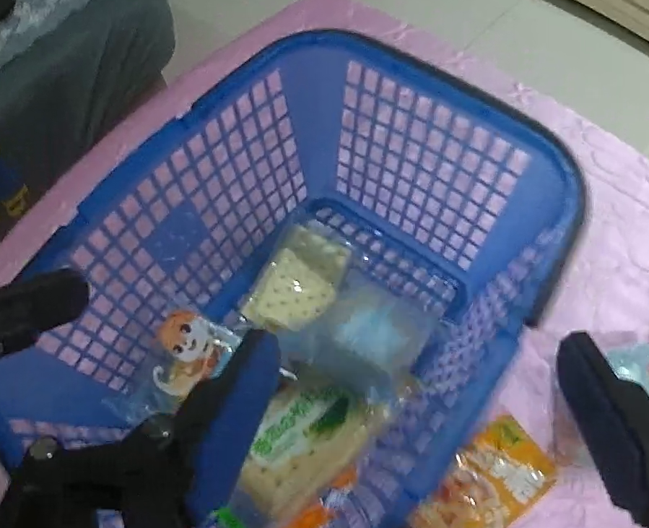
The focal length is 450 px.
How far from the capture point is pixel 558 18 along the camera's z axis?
105.1 cm

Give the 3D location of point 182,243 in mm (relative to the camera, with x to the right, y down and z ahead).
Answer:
(-77, -9, 231)

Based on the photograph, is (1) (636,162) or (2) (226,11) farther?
(2) (226,11)

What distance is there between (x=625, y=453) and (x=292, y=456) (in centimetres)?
15.8

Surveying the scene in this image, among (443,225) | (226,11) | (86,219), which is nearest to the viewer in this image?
(86,219)

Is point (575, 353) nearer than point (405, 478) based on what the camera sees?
Yes

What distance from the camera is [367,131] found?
24.2 centimetres

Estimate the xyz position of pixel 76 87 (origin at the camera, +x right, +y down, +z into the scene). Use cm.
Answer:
(-34.5, -21.7, 48.9)

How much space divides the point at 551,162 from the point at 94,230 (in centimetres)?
20.3

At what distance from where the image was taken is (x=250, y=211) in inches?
10.44

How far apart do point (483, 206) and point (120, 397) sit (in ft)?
0.756

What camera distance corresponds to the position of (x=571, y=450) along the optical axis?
0.718ft

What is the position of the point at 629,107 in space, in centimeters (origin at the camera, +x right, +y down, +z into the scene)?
(78.0, -40.1, 89.0)

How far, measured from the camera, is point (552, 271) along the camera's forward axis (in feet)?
0.479

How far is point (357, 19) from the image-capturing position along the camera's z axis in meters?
0.404

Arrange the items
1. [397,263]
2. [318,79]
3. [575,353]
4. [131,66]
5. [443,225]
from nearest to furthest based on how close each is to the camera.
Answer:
[575,353] → [318,79] → [443,225] → [397,263] → [131,66]

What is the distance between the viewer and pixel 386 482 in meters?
0.141

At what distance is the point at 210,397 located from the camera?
0.089 metres

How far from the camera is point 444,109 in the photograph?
0.643 feet

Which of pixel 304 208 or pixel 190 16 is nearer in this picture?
pixel 304 208

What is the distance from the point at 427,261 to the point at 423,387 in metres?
0.102

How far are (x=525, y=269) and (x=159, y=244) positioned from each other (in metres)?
0.174

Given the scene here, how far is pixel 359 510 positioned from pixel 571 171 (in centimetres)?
16.2
